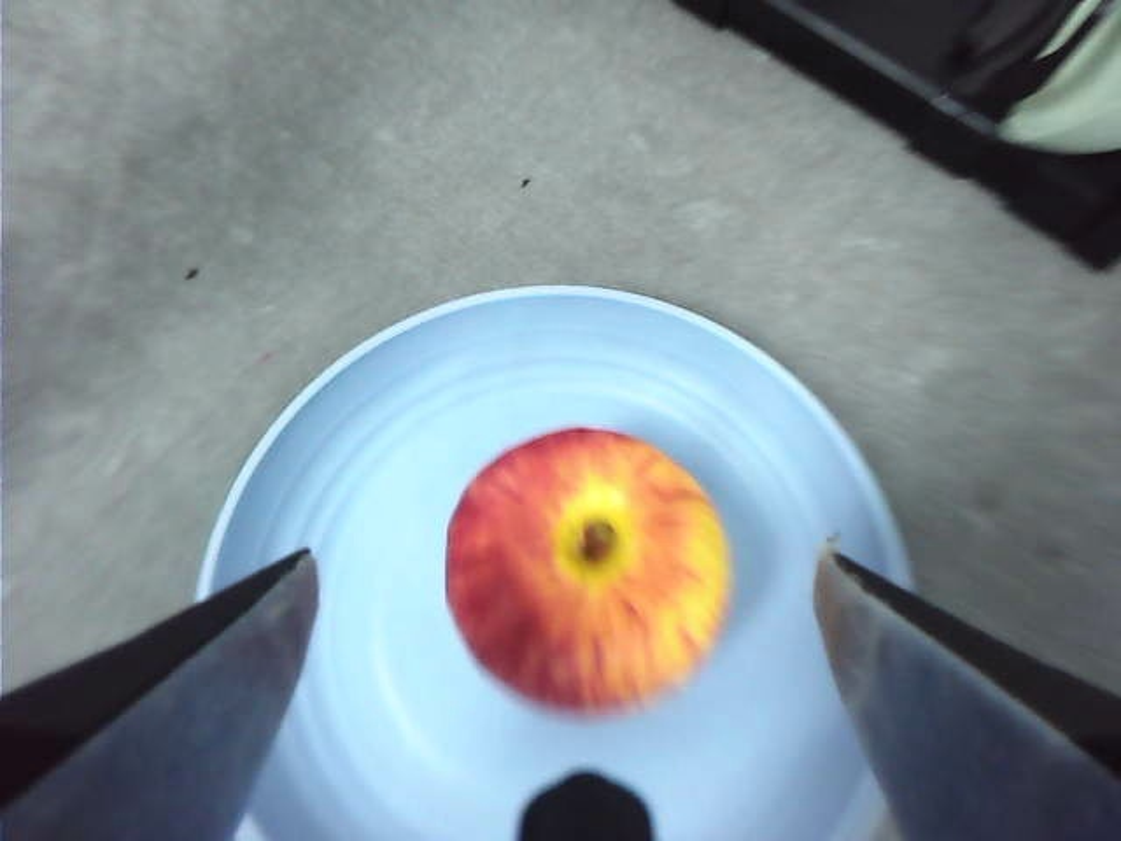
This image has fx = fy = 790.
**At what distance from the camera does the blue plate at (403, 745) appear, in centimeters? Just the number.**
23.5

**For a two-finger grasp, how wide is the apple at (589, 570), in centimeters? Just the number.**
6.8

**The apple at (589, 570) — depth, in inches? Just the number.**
7.1

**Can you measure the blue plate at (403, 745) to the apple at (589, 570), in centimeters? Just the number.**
9.8

